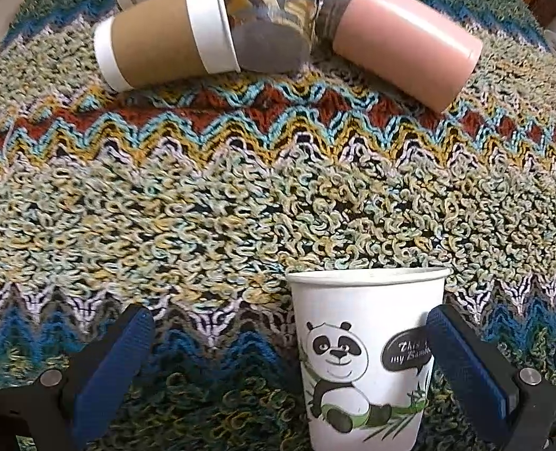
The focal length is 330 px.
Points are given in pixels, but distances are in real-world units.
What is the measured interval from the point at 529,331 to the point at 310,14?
0.26 m

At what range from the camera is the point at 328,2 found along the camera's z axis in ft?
0.56

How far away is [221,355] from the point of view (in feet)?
0.54

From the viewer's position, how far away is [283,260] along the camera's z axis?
0.17 metres

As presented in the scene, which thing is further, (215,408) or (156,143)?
(156,143)

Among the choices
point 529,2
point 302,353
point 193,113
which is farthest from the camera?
point 529,2

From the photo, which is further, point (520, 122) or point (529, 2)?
point (529, 2)

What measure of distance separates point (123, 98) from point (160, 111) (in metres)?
0.03

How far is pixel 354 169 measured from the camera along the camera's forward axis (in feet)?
0.63

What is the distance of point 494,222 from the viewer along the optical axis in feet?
0.63

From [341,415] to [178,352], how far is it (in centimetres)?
9.3

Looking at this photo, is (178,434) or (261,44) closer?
(178,434)

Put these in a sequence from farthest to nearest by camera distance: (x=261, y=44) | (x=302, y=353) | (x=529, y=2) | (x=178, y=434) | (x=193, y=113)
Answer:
(x=529, y=2), (x=193, y=113), (x=261, y=44), (x=178, y=434), (x=302, y=353)

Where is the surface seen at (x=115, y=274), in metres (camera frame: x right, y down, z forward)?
(-0.093, 0.029, 0.169)

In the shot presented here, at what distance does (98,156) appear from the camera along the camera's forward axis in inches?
7.39

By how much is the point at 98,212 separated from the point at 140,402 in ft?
0.37

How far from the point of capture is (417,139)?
0.661ft

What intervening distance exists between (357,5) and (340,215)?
0.13 meters

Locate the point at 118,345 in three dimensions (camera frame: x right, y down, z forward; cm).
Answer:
(-5.0, 3.8, 8.8)

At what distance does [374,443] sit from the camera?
0.11 m

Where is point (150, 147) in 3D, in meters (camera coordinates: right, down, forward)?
(-0.079, -0.048, 0.188)

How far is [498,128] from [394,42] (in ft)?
0.39

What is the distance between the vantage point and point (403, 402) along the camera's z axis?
0.11 m
